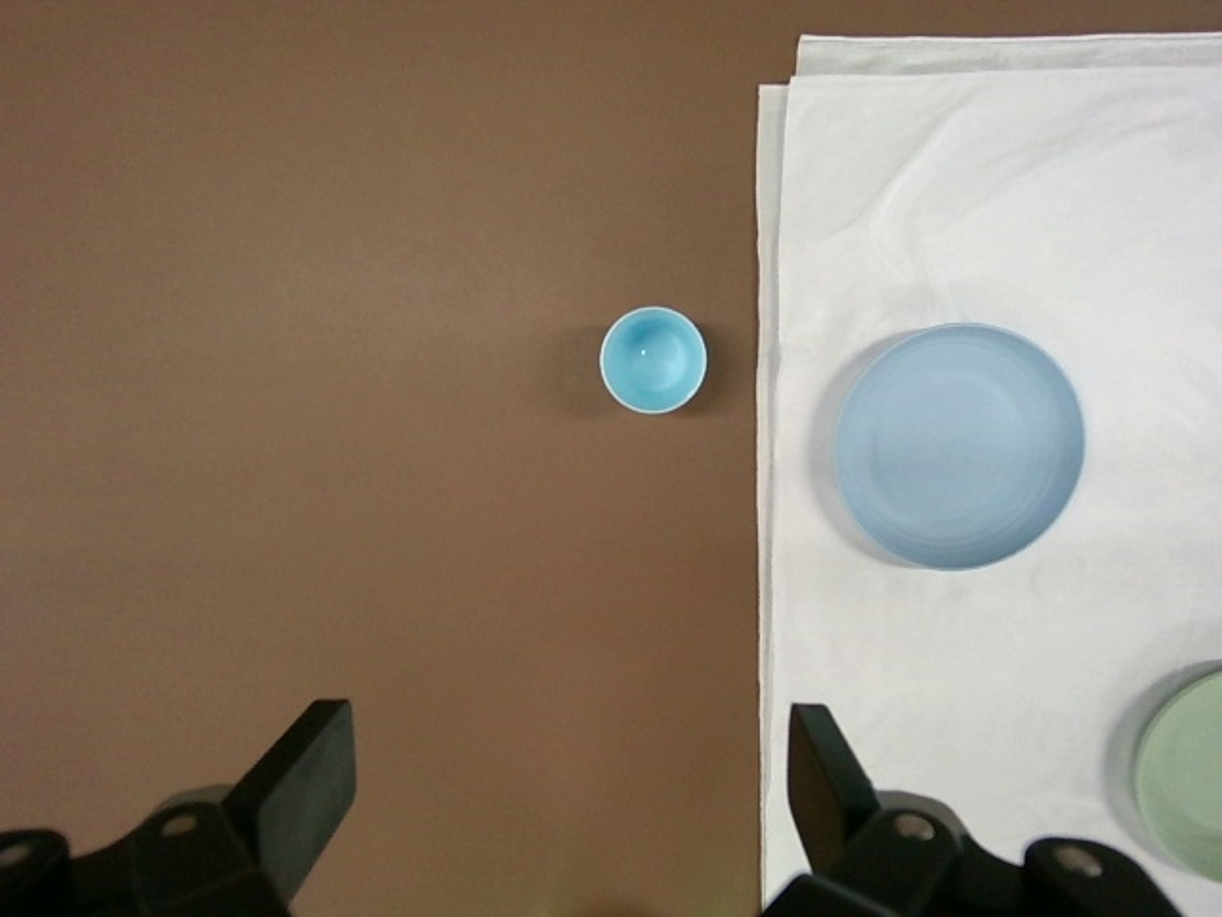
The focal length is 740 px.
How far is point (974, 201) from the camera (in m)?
0.581
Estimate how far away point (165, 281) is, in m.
0.631
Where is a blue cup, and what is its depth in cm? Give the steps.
Pixel: (652, 362)
Edges: (653, 306), (653, 413)
Span in pixels = 413 - 306 = 107 px
Physical span ~ 8.4 cm
Depth = focal length * physical span / span in pixels = 740 * 8.4 / 107 = 58.1 cm
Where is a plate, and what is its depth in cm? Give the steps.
Pixel: (961, 438)
Edges: (835, 447), (1083, 447)
Span in pixels = 1083 - 835 = 248 px
Physical span ~ 19.6 cm
Depth = focal length * physical span / span in pixels = 740 * 19.6 / 248 = 58.5 cm
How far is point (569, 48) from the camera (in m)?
0.587
